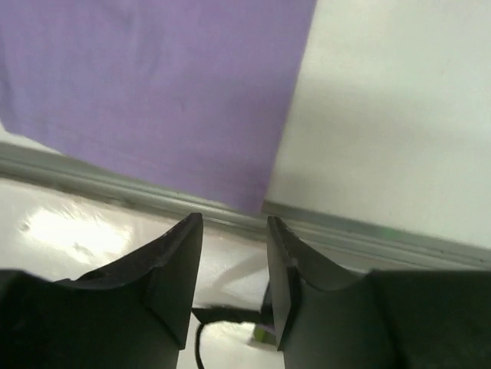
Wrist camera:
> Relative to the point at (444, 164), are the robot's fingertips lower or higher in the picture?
Lower.
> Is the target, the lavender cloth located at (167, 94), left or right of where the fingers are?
Left.
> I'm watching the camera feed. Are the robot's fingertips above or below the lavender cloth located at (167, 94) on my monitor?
Below.
